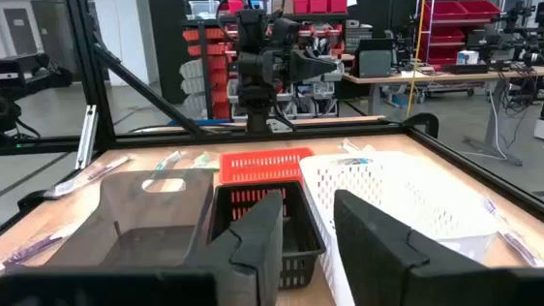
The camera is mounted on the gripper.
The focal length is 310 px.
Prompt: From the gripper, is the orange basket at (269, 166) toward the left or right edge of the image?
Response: Left.

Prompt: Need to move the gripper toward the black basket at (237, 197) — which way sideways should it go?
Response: Left.

